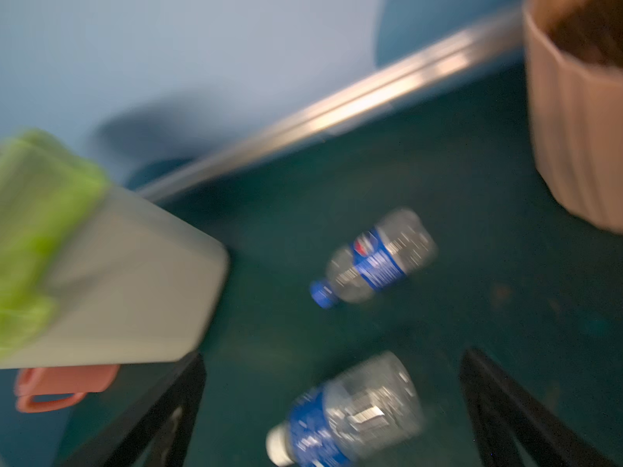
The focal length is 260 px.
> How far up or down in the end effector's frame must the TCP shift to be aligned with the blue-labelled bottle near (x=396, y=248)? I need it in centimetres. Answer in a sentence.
The up/down offset of the blue-labelled bottle near (x=396, y=248) from the tool axis, in the end effector's frame, is 7.4 cm down.
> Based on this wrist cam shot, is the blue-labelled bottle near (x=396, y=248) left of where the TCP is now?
no
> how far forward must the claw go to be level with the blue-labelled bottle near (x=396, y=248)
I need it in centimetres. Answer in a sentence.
Along the tool axis, the blue-labelled bottle near (x=396, y=248) sits beyond the tool tip by 17.8 cm.
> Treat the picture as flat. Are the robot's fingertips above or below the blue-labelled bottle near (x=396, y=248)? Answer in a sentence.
The robot's fingertips appear below the blue-labelled bottle near (x=396, y=248) in the picture.
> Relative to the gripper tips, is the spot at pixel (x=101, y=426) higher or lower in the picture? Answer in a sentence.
The spot at pixel (x=101, y=426) is lower in the picture.
